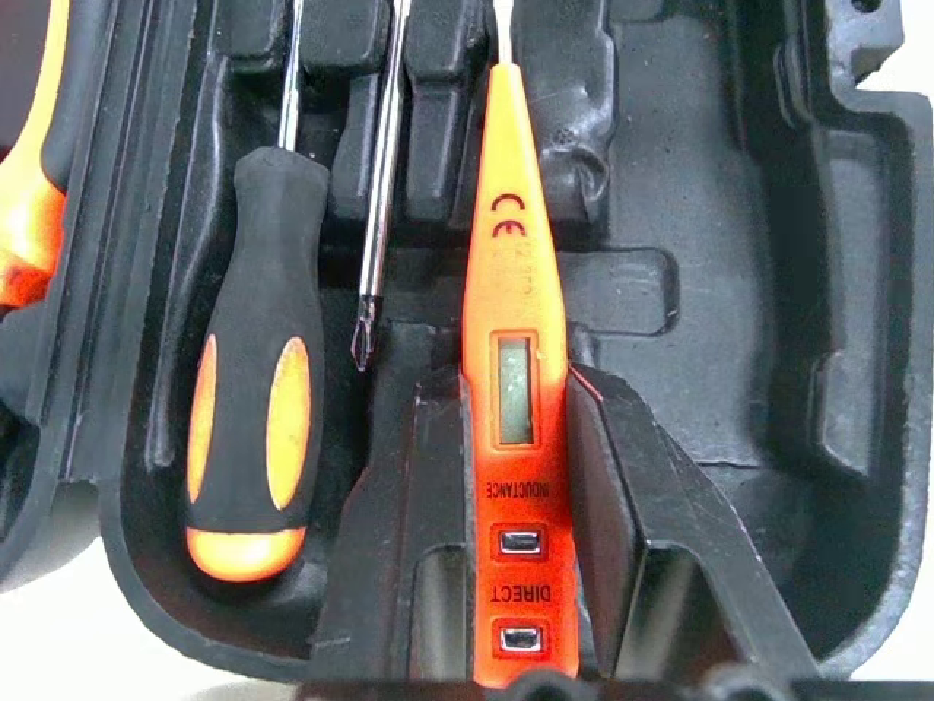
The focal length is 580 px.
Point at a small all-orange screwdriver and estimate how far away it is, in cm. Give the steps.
Position in the image: (507, 367)
Endpoints: (463, 345), (565, 341)
Size in pixels = sqrt((565 - 463)^2 + (345 - 341)^2) = 102 px
True size ≈ 1.6 cm
Distance from the camera = focal length * true size / size in pixels = 580 * 1.6 / 102 = 9.1 cm
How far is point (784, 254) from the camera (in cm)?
11.1
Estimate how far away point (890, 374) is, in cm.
9.3
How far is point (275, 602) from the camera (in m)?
0.11
